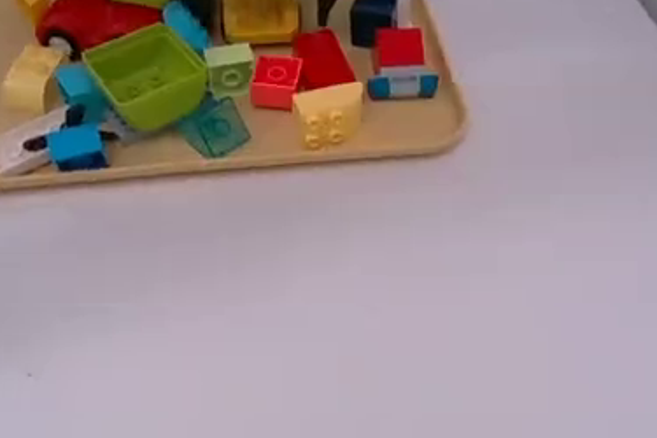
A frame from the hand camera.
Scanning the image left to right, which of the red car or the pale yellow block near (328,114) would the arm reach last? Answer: the pale yellow block
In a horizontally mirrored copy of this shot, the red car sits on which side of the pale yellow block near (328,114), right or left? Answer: right
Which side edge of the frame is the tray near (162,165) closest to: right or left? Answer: left
